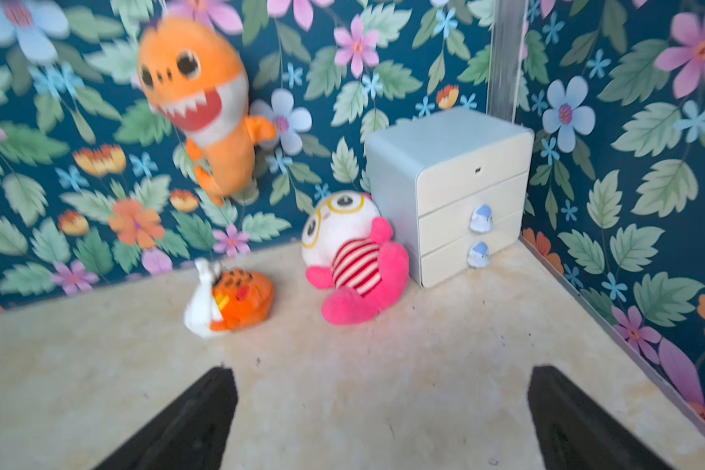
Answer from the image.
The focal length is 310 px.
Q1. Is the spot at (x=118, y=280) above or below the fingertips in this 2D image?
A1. above

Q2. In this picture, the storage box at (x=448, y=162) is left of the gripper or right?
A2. right

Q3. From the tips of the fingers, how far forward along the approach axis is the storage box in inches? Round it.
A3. 10 inches

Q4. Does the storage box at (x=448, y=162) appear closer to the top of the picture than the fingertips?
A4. yes

